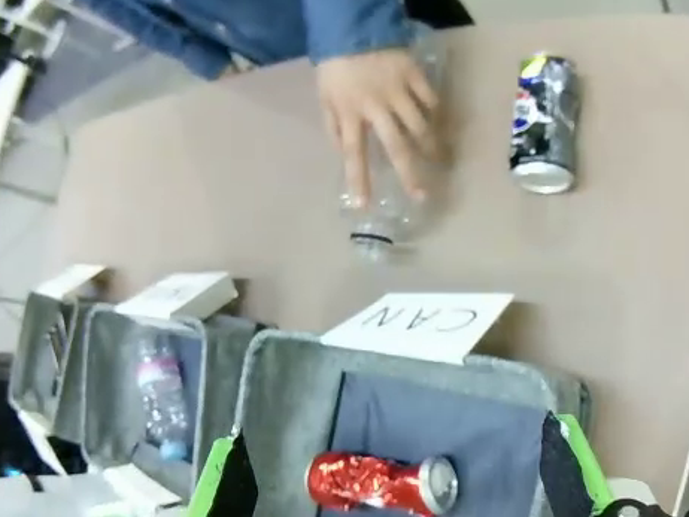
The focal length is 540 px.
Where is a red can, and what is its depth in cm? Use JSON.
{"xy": [382, 486], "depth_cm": 43.8}
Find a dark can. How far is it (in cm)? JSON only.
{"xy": [542, 122], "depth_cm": 41.1}
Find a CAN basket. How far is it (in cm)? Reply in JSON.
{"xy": [288, 383], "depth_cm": 51.9}
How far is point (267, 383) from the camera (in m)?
0.499
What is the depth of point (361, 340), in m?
0.411
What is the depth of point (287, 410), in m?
0.520
